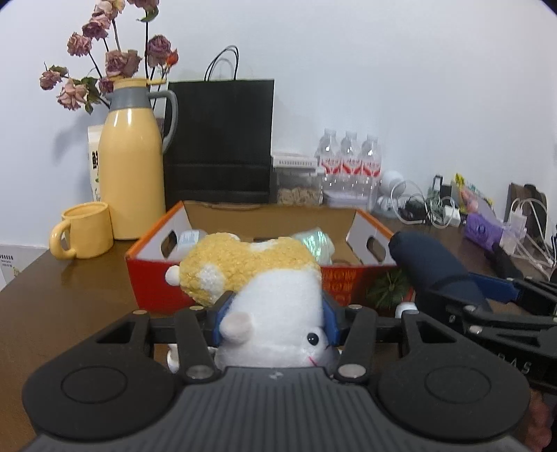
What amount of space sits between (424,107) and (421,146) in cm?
13.4

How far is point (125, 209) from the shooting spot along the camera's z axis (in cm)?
42.3

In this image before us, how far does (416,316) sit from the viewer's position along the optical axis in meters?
0.090

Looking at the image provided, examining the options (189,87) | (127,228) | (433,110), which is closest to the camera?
(127,228)

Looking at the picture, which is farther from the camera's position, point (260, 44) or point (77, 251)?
point (260, 44)

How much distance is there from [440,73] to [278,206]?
75.3 centimetres

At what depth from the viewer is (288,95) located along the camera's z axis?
2.065ft

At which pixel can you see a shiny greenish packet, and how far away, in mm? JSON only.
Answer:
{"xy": [319, 243], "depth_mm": 340}

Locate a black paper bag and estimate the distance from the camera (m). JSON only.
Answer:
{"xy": [223, 138], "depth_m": 0.552}

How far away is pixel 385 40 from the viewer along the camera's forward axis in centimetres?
58.2

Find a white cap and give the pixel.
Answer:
(406, 308)

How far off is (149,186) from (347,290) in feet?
1.290

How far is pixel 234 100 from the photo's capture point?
524 millimetres

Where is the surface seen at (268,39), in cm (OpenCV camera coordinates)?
(-2.3, -52.2, 56.5)

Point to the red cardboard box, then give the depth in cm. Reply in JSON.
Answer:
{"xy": [153, 282], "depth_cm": 24.6}

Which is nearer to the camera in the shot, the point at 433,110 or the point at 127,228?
the point at 127,228

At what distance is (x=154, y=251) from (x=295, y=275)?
0.228 m

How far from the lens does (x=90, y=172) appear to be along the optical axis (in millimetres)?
467

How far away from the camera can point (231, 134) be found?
549mm

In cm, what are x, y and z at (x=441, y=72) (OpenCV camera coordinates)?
(55.6, -54.1, 62.2)

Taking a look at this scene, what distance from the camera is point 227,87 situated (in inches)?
20.21

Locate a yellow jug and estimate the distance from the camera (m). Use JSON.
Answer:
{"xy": [132, 180], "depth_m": 0.417}

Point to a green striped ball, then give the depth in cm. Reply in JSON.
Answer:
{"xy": [388, 292], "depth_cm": 27.1}
